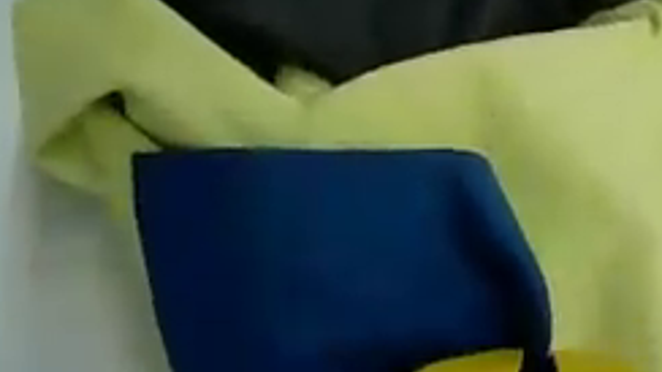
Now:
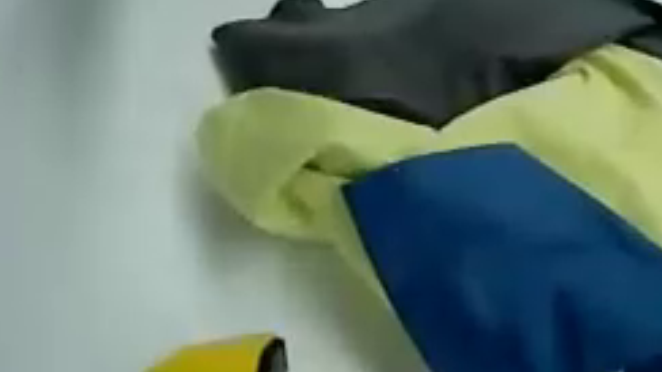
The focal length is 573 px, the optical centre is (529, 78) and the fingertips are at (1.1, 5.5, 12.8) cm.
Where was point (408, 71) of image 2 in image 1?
out of view
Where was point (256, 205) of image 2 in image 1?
[39, 138]
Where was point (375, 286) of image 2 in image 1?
[157, 335]
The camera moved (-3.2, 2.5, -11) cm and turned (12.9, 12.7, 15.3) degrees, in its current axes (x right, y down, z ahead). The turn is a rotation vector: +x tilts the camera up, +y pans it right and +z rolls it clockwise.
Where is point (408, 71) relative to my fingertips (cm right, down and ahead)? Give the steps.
Same point in image 1: out of view, so can't triangulate
Estimated depth: about 23.2 cm
Right of the camera = (x - centre x) * depth / focal length = (408 - 529) * 23.2 / 573 = -4.9 cm
Down from the camera = (y - centre y) * depth / focal length = (71 - 78) * 23.2 / 573 = -0.3 cm
Offset = (right, down, depth) - fingertips = (-4.9, -0.3, 23.2) - (1.1, 5.5, 12.8) = (-6.0, -5.8, 10.4) cm
Is that point where the fingertips would close? no
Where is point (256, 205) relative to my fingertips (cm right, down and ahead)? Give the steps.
Same point in image 1: (39, 138)
Lens distortion: too large to triangulate
Estimated depth: about 16.3 cm
Right of the camera: about -8.6 cm
Down from the camera: about 4.0 cm
Offset = (right, down, depth) - fingertips = (-8.6, 4.0, 16.3) - (1.1, 5.5, 12.8) = (-9.7, -1.5, 3.5) cm
Is that point where the fingertips would close? no
